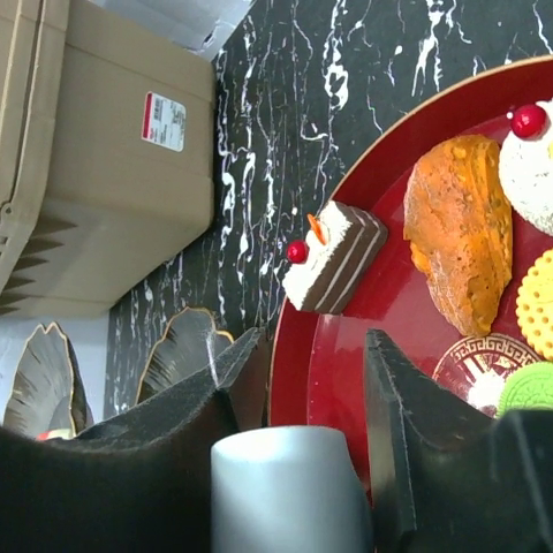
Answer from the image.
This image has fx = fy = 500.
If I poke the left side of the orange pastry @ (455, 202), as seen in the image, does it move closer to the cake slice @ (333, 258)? No
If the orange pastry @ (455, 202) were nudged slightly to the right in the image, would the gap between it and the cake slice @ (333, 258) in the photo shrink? No
